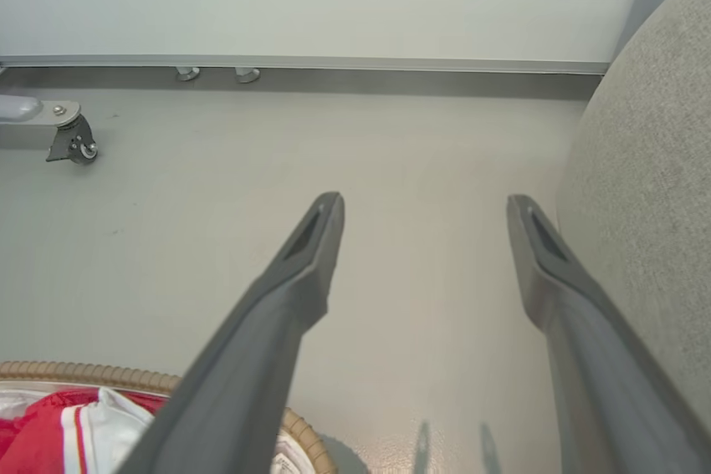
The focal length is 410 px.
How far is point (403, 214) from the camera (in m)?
0.52
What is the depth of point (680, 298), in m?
0.18
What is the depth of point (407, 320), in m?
0.42
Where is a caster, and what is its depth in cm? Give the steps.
Pixel: (73, 146)
Opposite edges: (71, 161), (74, 118)
Apparent size = √((74 − 71)² + (161 − 118)²) = 43 px
Actual size ≈ 5.9 cm
Depth = focal length × actual size ÷ apparent size = 410 × 5.9 ÷ 43 = 56.3 cm
